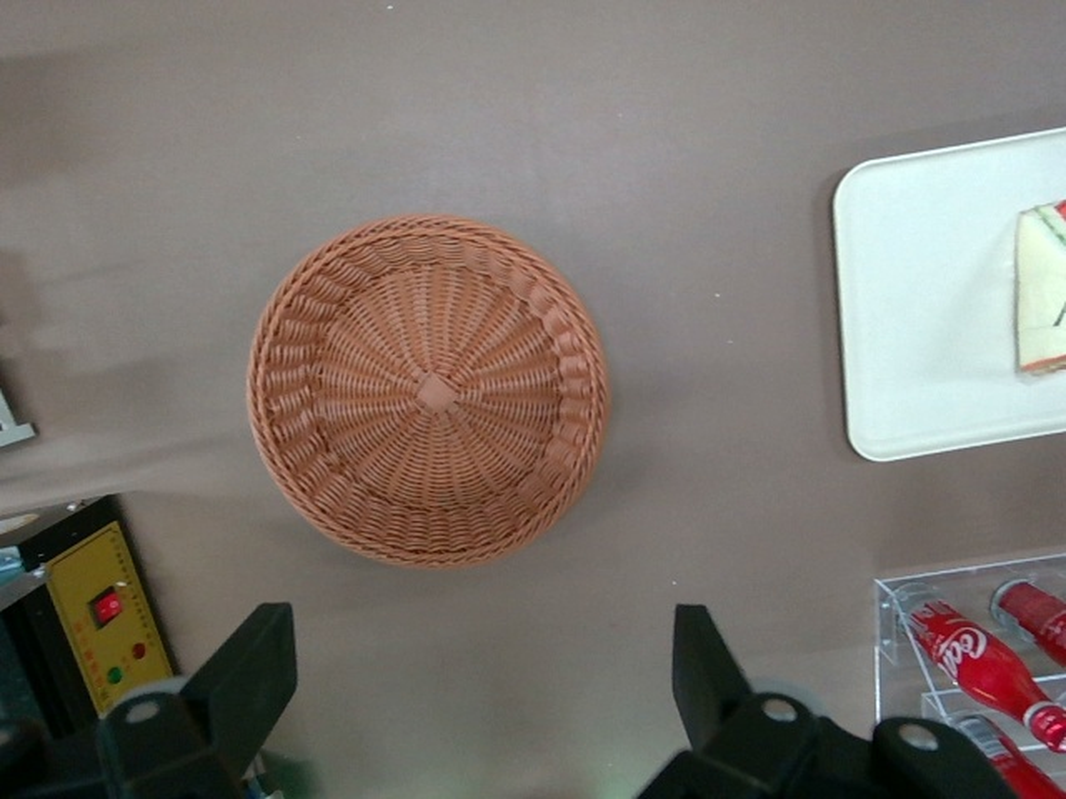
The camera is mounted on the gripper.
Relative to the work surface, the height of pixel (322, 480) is 3.1cm.
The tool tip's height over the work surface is 42.4cm.
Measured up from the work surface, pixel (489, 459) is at 1.5cm.
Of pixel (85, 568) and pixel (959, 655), pixel (959, 655) is higher.
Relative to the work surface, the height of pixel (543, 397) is 1.6cm.
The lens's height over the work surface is 57.3cm.
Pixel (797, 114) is 0.0cm above the work surface.
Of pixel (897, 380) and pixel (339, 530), pixel (339, 530) is higher.
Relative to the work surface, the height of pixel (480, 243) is 5.1cm.
